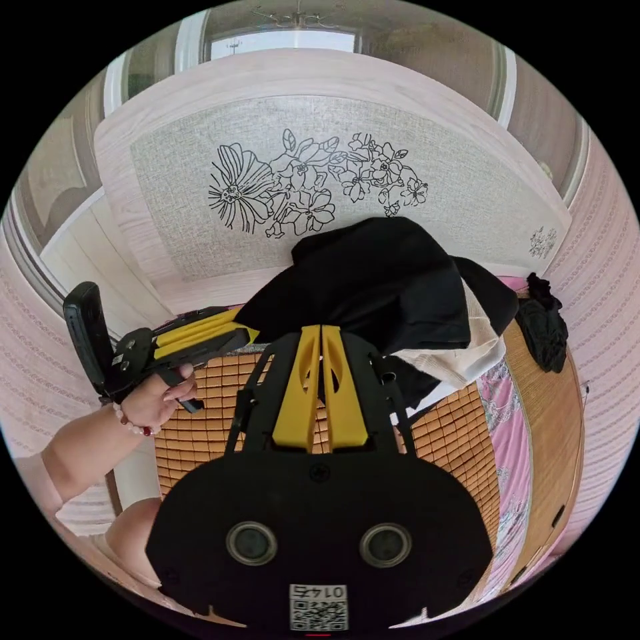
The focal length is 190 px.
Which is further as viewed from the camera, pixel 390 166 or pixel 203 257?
pixel 203 257

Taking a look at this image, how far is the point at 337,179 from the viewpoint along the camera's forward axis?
267mm

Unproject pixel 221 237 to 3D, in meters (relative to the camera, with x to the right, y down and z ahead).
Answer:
(-0.196, -0.176, 0.312)

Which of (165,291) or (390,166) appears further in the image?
(165,291)

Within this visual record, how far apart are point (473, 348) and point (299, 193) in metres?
0.370

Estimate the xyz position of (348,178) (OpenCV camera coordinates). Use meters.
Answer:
(0.046, -0.262, 0.267)

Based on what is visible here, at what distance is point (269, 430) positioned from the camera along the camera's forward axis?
6.0 cm

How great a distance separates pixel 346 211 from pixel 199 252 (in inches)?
12.19

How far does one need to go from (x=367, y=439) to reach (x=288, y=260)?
0.388 meters

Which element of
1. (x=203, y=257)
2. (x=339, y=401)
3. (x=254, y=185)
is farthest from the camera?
(x=203, y=257)

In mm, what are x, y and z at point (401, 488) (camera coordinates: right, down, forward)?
(22, 45, 38)

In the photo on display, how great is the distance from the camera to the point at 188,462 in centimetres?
27.0

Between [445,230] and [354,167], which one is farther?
[445,230]

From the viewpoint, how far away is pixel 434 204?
320mm

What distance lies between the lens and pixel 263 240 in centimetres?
33.8

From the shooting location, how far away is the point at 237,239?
0.323 meters

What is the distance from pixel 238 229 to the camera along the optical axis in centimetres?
30.7

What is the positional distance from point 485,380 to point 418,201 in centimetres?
49.6

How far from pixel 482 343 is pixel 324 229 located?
0.338 meters

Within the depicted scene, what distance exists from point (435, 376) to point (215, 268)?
46.1 cm

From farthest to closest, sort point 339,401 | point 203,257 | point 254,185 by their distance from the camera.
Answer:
1. point 203,257
2. point 254,185
3. point 339,401

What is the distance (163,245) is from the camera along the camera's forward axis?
28.2 cm

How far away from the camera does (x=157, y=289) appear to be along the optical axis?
1.181ft
